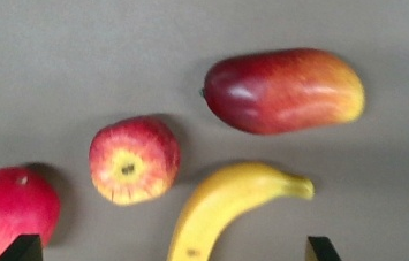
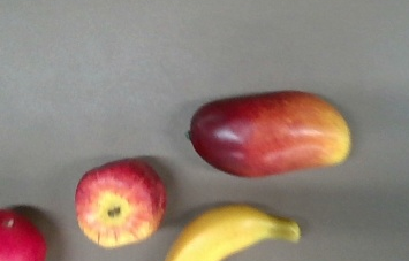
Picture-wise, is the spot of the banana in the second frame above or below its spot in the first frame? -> Below.
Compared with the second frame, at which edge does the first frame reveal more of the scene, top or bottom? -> Bottom.
